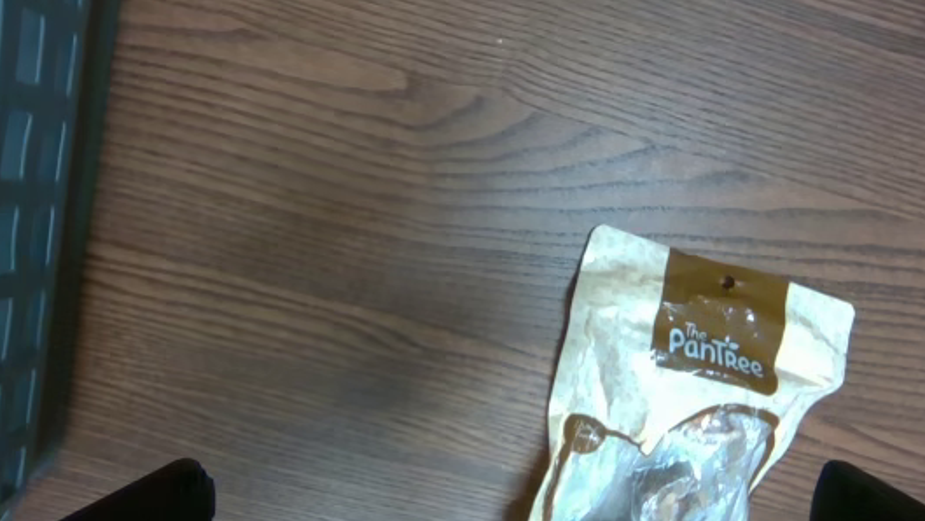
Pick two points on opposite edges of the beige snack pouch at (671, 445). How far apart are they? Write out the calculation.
Real size ≈ 13.0 cm
Edge pixels: (548, 413), (768, 470)
Size in the image = sqrt((768 - 548)^2 + (470 - 413)^2) = 227 px
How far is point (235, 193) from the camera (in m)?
0.289
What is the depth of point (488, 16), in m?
0.286
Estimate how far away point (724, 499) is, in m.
0.305
